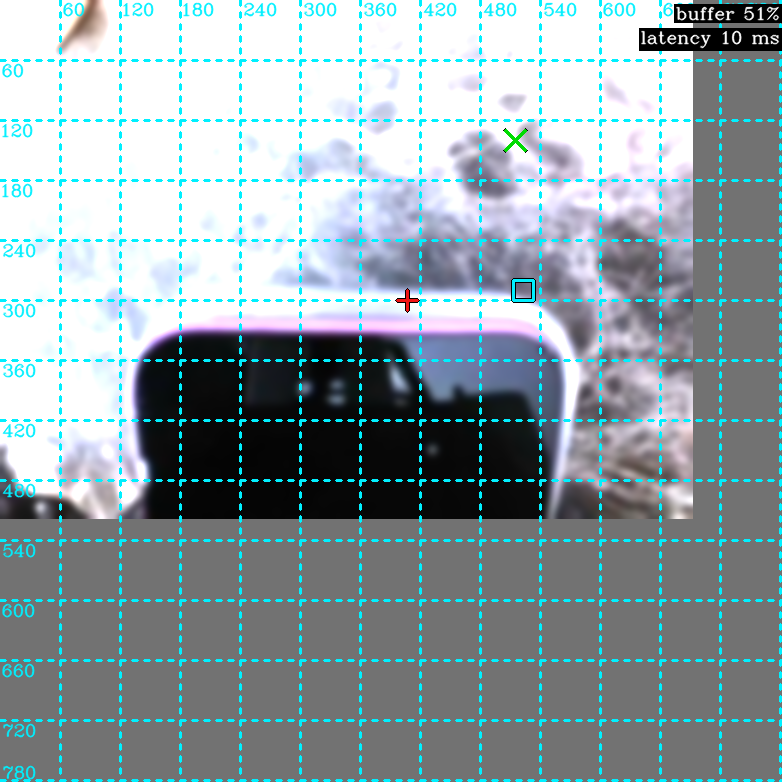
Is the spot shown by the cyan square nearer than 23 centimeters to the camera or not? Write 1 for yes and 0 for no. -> 1
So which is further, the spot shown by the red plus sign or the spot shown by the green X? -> spot shown by the green X
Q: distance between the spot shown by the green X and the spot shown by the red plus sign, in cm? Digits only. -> 5.1
